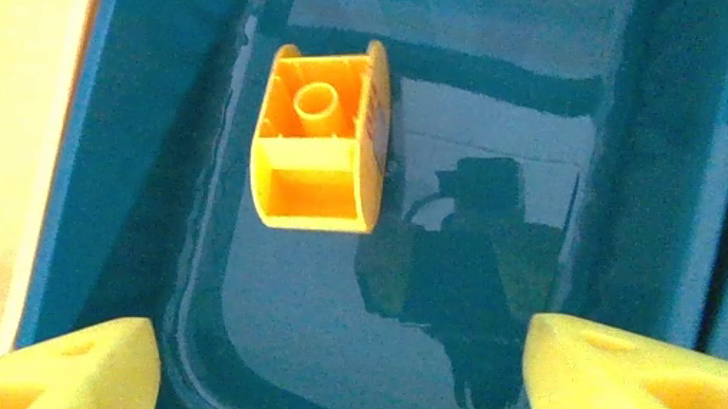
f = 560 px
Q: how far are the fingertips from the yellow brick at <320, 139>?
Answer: The yellow brick at <320, 139> lies roughly 7.3 centimeters from the fingertips.
